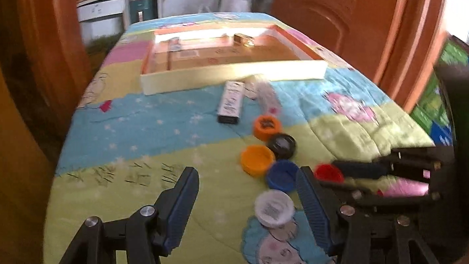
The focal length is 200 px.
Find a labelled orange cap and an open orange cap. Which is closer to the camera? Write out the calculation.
Labelled orange cap: pixel (267, 127), depth ≈ 21.7 cm
Open orange cap: pixel (256, 159), depth ≈ 18.6 cm
Depths: 18.6 < 21.7
Answer: open orange cap
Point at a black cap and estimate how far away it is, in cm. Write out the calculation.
Position in the image: (281, 145)
Edges: (274, 134), (291, 158)
Size in the image = √((291 − 274)² + (158 − 134)²) = 29 px
True size ≈ 3.0 cm
Depth = focal length × true size ÷ size in the image = 200 × 3.0 ÷ 29 = 20.7 cm
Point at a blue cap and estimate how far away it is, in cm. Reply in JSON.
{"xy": [282, 174], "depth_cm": 17.6}
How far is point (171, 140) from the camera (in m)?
0.206
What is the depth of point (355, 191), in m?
0.131
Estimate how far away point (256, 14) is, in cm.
74.3
